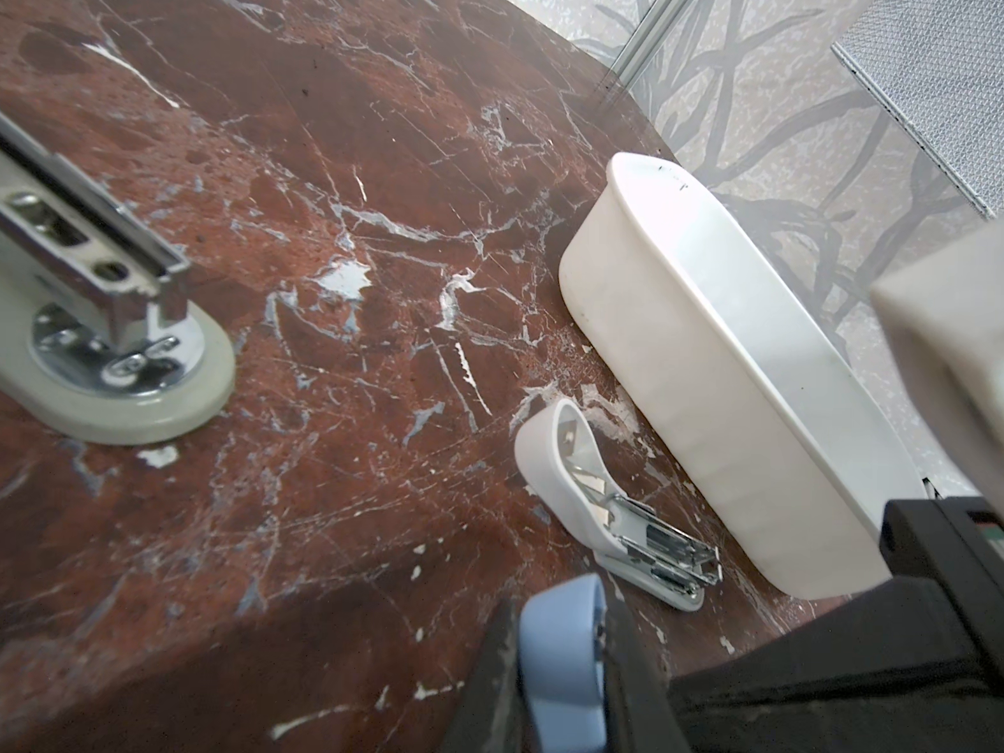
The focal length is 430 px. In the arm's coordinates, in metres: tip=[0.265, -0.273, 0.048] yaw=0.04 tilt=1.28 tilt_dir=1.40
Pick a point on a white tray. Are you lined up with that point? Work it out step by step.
White tray: pixel (785, 444)
Spot straight below the gripper: (561, 629)
Gap right in the picture ≈ 0.108 m
Gap up in the picture ≈ 0.080 m
Picture right, in the arm's axes = (cos(yaw), sin(yaw)) = (cos(0.04), sin(0.04)) = (0.999, 0.040)
Picture up, in the arm's axes = (-sin(yaw), cos(yaw)) = (-0.040, 0.999)
Move = gap right · picture right + gap up · picture up = 0.108 · (0.999, 0.040) + 0.080 · (-0.040, 0.999) = (0.105, 0.084) m
New position = tip + move = (0.265, -0.273) + (0.105, 0.084) = (0.370, -0.189) m
Distance to move = √(0.105² + 0.084²) = 0.134 m
Lined up (within 0.02 m)? 0.134 ≥ 0.02, so no
